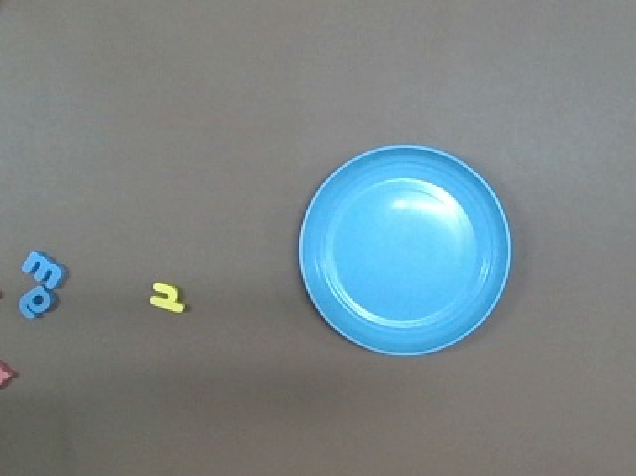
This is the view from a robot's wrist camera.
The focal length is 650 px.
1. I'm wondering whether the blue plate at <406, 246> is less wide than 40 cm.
yes
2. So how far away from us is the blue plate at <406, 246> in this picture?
roughly 24.8 in
